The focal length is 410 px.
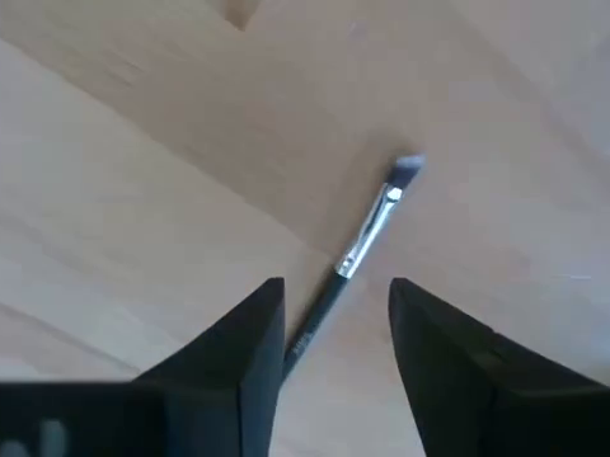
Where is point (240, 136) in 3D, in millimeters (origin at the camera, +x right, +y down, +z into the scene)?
(-23, -33, 149)

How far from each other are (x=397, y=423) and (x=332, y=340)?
0.069 metres

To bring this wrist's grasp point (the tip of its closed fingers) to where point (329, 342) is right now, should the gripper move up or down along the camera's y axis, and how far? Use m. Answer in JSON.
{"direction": "down", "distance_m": 0.034}

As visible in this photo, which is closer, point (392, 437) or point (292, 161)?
point (292, 161)

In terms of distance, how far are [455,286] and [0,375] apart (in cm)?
20.5

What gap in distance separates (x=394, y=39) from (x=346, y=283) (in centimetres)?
9.6

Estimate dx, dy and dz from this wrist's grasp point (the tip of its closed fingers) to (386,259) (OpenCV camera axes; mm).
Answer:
(25, -5, 67)

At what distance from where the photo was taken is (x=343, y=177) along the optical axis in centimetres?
15.9

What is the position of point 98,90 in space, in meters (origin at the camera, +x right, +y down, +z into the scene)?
(-0.069, -0.046, 0.138)

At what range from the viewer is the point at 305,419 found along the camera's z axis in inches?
8.30

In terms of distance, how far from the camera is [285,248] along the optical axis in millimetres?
169

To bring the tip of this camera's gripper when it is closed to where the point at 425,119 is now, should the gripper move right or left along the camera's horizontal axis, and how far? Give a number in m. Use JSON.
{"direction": "right", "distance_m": 0.034}

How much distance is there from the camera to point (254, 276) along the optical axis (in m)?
0.172

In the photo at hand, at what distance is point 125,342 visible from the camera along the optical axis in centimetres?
18.0

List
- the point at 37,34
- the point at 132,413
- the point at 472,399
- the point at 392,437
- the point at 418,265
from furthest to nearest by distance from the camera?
the point at 392,437, the point at 418,265, the point at 37,34, the point at 472,399, the point at 132,413

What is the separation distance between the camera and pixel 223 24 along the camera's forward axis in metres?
0.133

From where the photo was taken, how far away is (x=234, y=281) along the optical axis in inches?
6.81

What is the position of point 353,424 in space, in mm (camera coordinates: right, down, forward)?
(26, 103, 216)

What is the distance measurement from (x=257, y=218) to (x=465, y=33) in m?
0.100

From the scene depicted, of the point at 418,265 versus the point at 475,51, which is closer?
the point at 475,51

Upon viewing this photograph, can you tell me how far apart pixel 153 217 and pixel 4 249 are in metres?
0.059

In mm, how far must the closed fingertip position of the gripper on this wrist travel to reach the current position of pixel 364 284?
73

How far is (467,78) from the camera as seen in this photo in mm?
148

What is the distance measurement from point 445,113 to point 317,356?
120mm

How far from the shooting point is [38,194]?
15.0cm

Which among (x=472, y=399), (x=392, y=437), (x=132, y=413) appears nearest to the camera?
(x=132, y=413)

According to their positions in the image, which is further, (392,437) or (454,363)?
(392,437)
